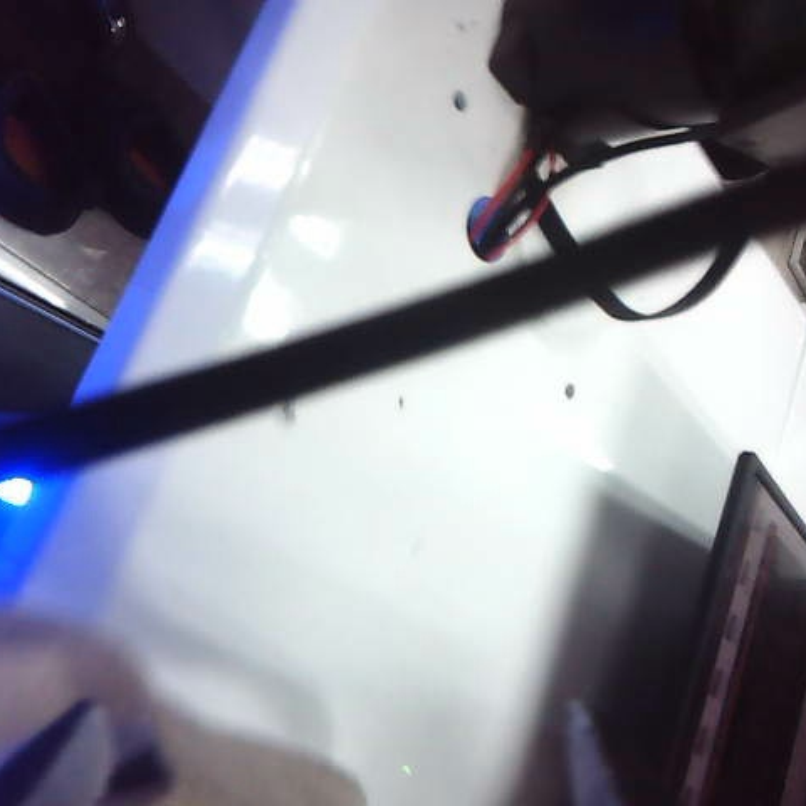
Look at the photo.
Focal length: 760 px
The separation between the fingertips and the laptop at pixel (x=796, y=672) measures 317 mm.
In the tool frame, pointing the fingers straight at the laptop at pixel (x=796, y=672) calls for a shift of 181 mm right and 190 mm down.
